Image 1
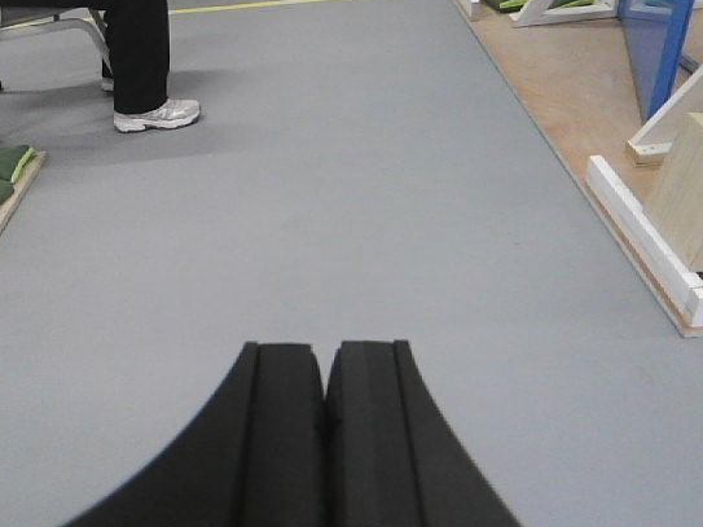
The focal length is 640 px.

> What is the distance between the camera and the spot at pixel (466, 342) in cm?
131 centimetres
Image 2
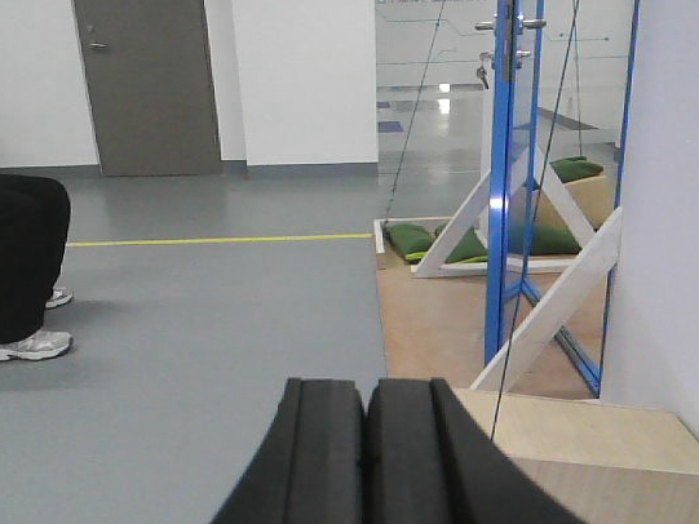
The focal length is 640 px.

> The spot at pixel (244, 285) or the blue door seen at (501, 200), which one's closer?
the blue door seen at (501, 200)
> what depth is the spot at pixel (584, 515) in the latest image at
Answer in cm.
112 centimetres
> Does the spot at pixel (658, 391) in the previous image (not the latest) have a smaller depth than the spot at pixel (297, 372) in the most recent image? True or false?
true
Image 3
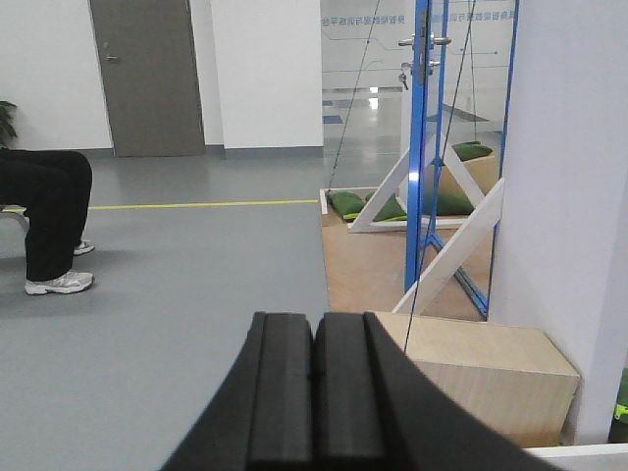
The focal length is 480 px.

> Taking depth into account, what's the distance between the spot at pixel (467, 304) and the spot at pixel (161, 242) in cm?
174 centimetres
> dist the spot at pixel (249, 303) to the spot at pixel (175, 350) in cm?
41 centimetres
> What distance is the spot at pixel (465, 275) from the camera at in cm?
223 centimetres
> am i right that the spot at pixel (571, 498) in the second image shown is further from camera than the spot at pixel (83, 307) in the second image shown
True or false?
false
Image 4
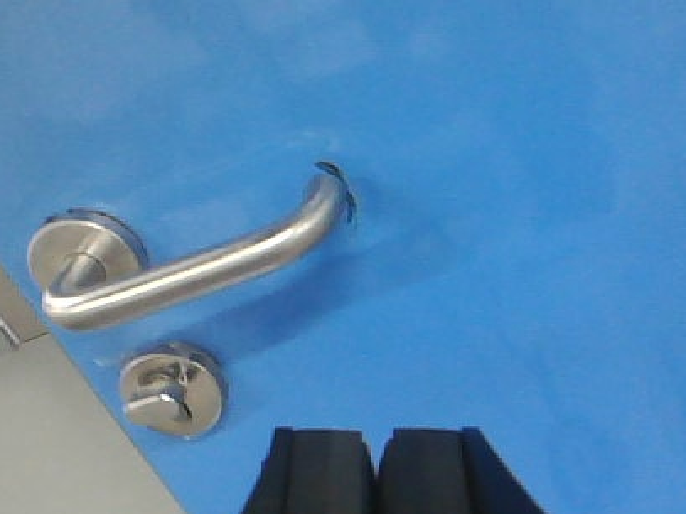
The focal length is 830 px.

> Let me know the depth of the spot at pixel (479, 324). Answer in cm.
39 centimetres
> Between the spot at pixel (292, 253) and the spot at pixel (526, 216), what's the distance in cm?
11 centimetres
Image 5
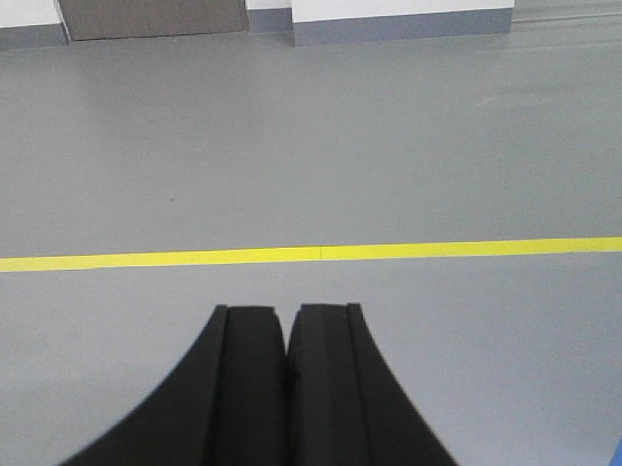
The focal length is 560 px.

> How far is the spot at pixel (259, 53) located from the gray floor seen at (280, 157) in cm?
91 centimetres
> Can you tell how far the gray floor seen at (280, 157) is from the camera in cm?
184 centimetres
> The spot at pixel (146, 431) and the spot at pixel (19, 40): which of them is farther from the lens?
the spot at pixel (19, 40)
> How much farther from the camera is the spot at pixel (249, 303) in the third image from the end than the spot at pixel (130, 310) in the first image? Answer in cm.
67 centimetres
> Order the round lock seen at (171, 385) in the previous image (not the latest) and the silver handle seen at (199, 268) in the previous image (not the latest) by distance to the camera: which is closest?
the silver handle
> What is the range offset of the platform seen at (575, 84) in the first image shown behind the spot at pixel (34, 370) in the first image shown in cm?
85 centimetres
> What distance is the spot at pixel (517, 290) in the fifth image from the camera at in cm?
132 centimetres
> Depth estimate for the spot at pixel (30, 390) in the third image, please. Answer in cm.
161 centimetres
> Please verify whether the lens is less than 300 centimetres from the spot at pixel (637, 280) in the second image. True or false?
true
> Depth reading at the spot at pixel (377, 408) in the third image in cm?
8 centimetres
